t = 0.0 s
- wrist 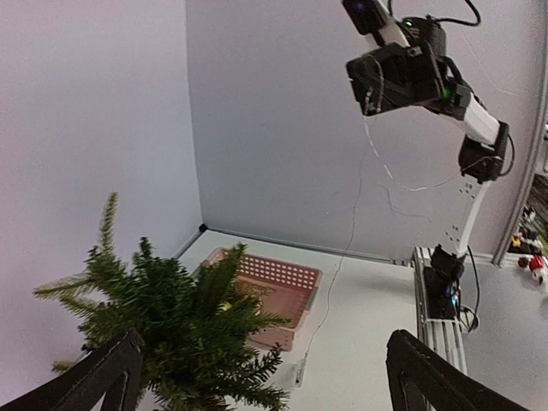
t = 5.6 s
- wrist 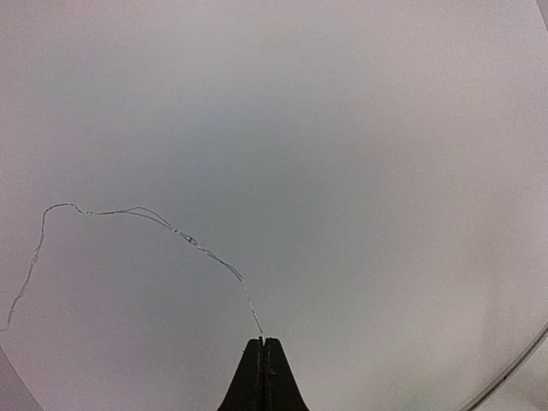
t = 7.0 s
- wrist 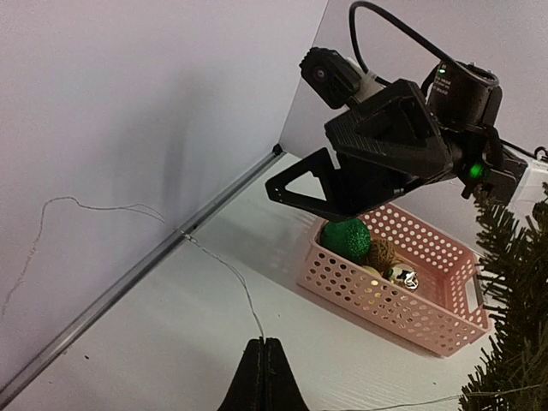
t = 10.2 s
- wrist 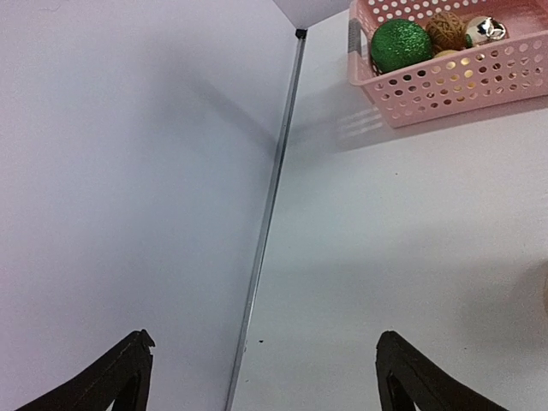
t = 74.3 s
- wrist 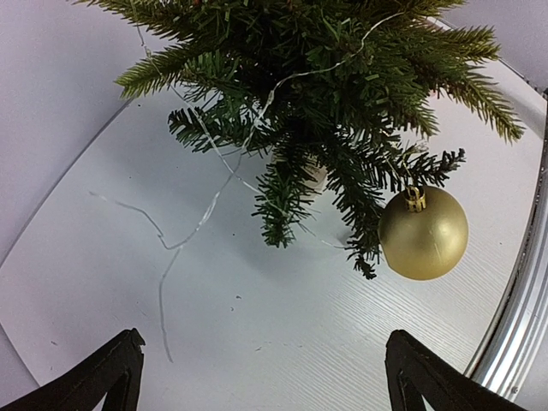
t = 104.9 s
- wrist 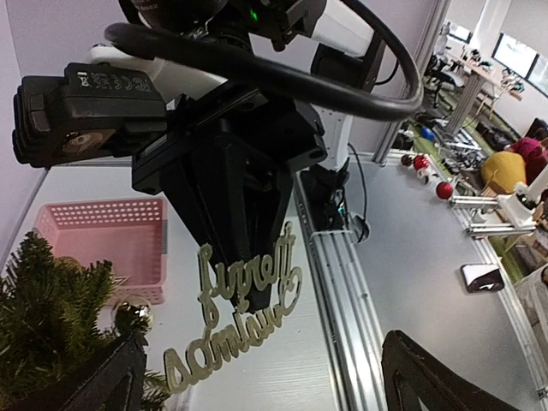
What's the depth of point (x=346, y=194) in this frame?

approx. 30.5 in

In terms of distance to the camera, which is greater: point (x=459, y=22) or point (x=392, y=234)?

point (x=459, y=22)

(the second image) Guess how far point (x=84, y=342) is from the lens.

approx. 9.4 in

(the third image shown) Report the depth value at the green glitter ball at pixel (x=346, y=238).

approx. 15.7 in

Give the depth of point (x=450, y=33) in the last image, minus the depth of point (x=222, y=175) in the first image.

119.1 in

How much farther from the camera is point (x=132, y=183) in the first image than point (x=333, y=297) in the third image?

12.8 in

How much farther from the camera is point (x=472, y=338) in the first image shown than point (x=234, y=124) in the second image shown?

10.1 in

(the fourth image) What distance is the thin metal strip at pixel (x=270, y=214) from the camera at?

approx. 15.2 in

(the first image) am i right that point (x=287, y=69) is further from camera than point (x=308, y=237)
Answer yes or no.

no

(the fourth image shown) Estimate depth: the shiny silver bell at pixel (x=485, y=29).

approx. 8.1 in

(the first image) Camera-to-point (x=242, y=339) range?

approx. 11.5 in

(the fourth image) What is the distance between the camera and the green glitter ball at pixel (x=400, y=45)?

approx. 10.5 in

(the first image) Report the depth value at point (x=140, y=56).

approx. 25.0 in

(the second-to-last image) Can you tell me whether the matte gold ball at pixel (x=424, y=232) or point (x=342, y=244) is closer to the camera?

the matte gold ball at pixel (x=424, y=232)

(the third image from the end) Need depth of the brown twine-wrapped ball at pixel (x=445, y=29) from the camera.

approx. 9.9 in

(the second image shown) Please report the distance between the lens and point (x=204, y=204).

approx. 10.4 in

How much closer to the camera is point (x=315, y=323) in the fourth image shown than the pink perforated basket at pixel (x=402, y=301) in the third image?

2.3 in

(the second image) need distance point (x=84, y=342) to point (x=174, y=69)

approx. 11.5 in

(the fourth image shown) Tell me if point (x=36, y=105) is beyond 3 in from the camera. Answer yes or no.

yes

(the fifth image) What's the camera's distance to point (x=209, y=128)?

approx. 6.8 in

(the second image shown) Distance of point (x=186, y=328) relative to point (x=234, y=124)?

approx. 8.0 in

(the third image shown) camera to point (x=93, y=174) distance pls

approx. 8.7 in

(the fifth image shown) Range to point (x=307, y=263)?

approx. 14.6 in

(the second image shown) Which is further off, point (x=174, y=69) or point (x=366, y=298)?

point (x=366, y=298)

